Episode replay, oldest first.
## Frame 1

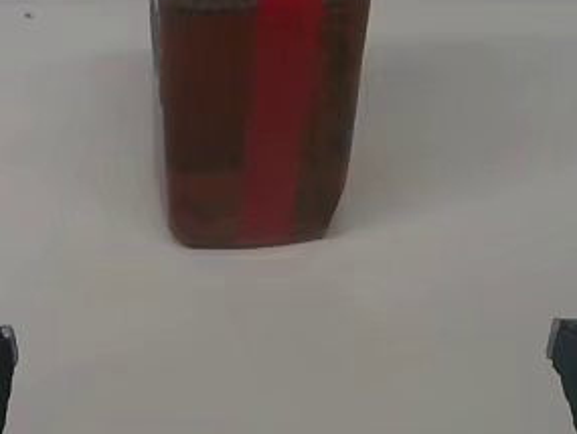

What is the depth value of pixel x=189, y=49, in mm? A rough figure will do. Its depth is about 157 mm.
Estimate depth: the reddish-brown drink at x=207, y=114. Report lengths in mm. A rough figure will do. 164 mm.
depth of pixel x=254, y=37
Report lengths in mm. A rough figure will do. About 157 mm.
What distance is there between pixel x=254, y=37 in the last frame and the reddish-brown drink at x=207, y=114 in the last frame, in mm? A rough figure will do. Approximately 18 mm.
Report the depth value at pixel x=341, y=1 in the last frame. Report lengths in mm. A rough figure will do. Close to 158 mm.
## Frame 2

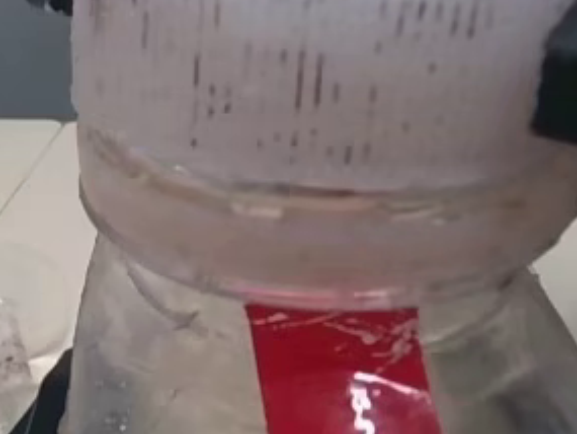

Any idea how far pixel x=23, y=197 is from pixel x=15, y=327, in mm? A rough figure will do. I'd say 174 mm.
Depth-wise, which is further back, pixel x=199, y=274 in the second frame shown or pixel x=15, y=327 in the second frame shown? The more distant is pixel x=15, y=327 in the second frame shown.
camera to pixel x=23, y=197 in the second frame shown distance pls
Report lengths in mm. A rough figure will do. Its depth is about 503 mm.
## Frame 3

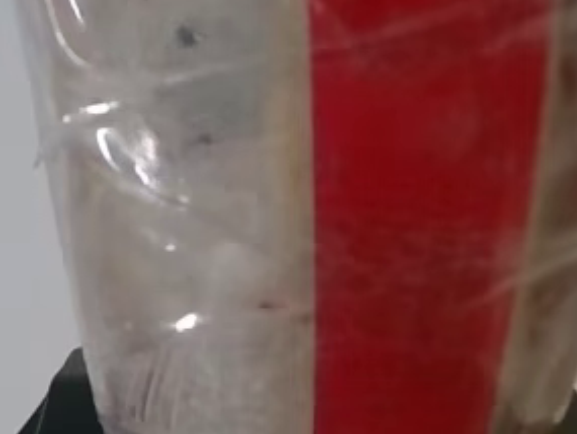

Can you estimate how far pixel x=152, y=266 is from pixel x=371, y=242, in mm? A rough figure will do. 18 mm
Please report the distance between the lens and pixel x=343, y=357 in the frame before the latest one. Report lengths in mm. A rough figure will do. I'd say 59 mm.
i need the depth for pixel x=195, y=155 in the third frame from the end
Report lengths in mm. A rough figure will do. Somewhere near 169 mm.
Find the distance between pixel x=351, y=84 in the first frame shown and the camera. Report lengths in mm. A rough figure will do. Depth: 170 mm.
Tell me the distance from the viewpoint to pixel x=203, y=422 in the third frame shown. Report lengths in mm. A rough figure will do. Looks like 65 mm.
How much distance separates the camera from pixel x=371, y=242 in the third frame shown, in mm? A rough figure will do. 61 mm from the camera.
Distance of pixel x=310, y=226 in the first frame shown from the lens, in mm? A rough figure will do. 183 mm.
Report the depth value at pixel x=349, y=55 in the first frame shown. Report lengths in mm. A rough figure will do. Looks like 165 mm.
